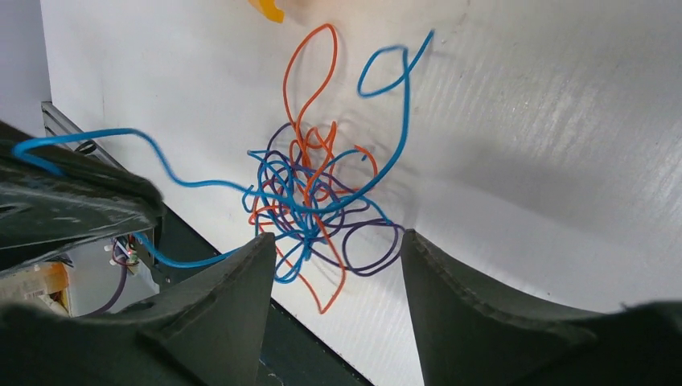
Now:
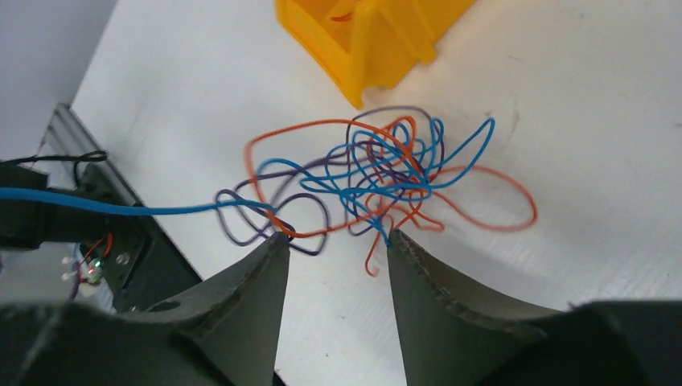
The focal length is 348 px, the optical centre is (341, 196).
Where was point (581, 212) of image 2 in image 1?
[577, 80]
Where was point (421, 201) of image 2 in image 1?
moved
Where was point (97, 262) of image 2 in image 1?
[128, 245]
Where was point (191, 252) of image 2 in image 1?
[194, 221]
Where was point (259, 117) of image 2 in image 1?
[202, 63]
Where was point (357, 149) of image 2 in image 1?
moved
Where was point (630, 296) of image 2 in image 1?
[652, 177]
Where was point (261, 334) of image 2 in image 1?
on the gripper
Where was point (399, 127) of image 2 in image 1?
moved
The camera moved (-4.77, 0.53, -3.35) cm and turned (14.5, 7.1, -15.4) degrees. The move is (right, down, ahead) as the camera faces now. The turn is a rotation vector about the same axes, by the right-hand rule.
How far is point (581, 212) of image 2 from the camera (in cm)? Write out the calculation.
Same point in image 1: (577, 80)
Lens distortion: small
Without the rotation = (577, 80) rotated by (-14.5, -7.1, 15.4) degrees = (522, 230)
Parallax in x = 522 - 581 = -59 px
Pixels from centre = 522 - 341 = 181 px
Depth = (focal length · move right - pixels from centre · move ahead) / parallax = (348 · (-4.77) - 181 · (-3.35)) / (-59) = (-1659.96 - (-606.35)) / (-59) = -1053.61 / (-59) = 17.9 cm
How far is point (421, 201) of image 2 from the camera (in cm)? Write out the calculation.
Same point in image 1: it moved, so can't triangulate
Depth by eye ≈ 22.3 cm
